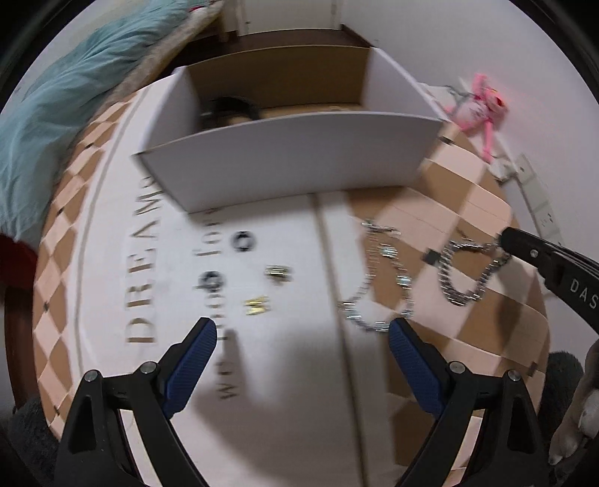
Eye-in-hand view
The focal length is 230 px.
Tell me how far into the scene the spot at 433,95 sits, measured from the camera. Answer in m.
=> 0.571 meters
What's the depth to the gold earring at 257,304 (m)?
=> 0.134 meters
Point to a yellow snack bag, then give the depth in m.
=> yellow snack bag not visible
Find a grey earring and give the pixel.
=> 278,272
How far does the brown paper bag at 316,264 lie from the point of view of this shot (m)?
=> brown paper bag not visible
